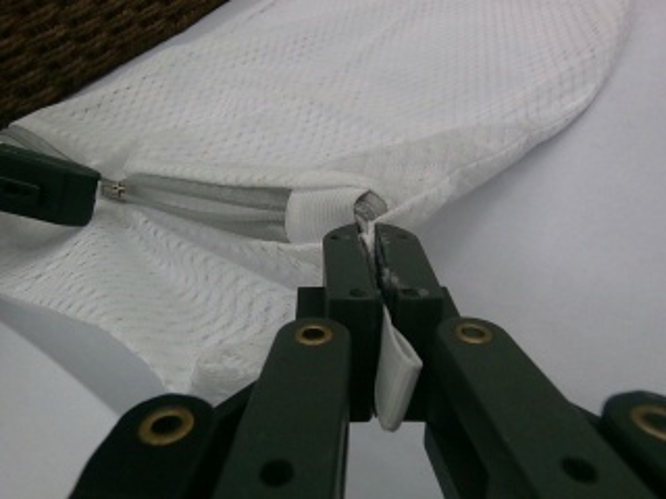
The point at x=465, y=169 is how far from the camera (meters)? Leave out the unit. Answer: 0.181
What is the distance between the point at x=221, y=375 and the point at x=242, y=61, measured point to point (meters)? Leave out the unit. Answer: 0.239
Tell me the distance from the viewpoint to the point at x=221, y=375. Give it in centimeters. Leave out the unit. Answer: 13.3
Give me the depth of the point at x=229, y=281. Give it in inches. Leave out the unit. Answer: 6.7
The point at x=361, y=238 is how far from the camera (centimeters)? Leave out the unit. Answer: 10.8
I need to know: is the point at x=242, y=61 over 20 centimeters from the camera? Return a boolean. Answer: true
